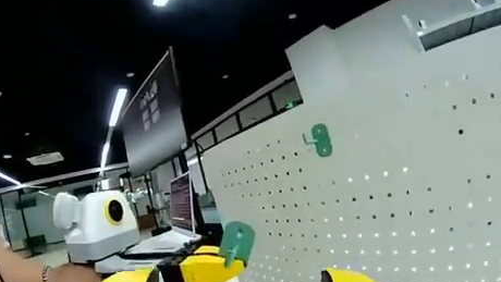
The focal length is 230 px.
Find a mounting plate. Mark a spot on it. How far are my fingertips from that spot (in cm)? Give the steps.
Where the fingertips would meet: pixel (254, 258), depth: about 12.8 cm
Mounting plate: pixel (318, 141), depth: about 29.9 cm
Forward = object depth - fingertip depth = 29.9 - 12.8 = 17.1 cm
Right of the fingertips: about 10.3 cm
Down from the fingertips: about -8.7 cm
Straight-line distance = sqrt(forward^2 + right^2 + down^2) = sqrt(17.1^2 + 10.3^2 + (-8.7)^2) = 21.8 cm
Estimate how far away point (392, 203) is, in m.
0.226
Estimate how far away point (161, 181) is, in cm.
440.9
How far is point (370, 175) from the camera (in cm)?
24.6
